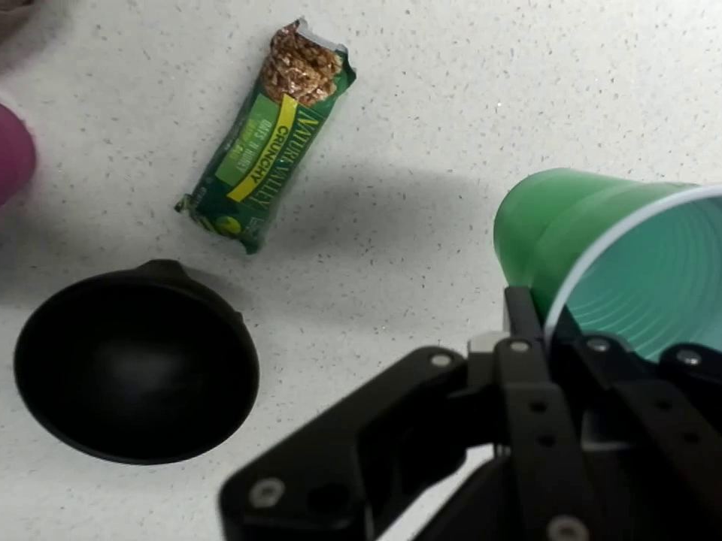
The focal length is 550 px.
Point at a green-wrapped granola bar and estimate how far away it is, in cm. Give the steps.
Location: (307, 76)
Edges: (214, 232), (324, 41)
Span in pixels = √((324 - 214)² + (232 - 41)²) = 220 px
True span ≈ 12.6 cm
Distance from the camera = focal length × true span / span in pixels = 550 × 12.6 / 220 = 31.5 cm
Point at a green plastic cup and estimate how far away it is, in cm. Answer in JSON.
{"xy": [711, 265], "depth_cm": 21.5}
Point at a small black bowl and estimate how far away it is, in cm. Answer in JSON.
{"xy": [136, 363], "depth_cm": 33.6}
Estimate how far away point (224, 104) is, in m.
0.312
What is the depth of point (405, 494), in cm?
11.3
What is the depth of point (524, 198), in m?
0.238
